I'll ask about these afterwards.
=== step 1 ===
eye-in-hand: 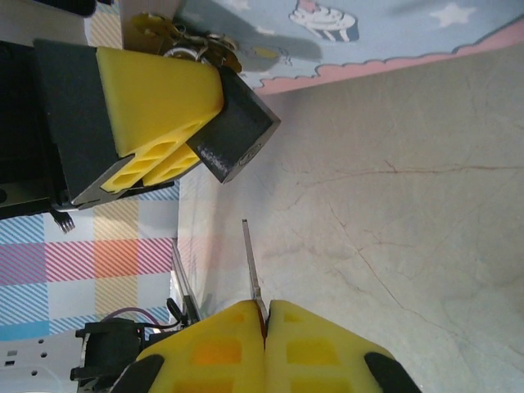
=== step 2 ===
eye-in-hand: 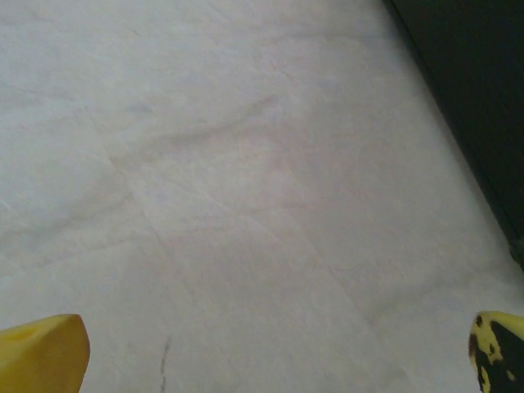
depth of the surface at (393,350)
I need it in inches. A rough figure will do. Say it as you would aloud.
six inches

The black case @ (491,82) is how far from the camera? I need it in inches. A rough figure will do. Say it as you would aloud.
seven inches

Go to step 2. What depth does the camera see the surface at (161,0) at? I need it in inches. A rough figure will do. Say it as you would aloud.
ten inches

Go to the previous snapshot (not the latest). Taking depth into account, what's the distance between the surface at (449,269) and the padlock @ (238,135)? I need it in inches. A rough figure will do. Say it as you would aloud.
three inches

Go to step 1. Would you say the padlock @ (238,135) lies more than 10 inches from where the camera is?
no

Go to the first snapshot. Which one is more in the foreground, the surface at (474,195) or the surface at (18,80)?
the surface at (474,195)

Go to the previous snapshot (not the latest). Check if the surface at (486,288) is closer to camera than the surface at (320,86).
yes

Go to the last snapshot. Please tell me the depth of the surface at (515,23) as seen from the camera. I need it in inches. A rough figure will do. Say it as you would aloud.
six inches

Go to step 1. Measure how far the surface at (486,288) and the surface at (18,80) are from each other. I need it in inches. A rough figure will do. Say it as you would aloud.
seven inches

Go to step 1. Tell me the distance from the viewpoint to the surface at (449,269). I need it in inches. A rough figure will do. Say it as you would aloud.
four inches

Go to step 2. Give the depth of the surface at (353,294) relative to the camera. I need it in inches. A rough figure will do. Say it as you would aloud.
six inches

